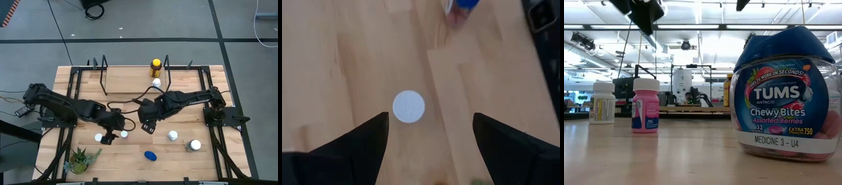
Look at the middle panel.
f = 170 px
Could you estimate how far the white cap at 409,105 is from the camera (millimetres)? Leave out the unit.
199
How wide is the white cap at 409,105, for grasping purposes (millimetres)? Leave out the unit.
37
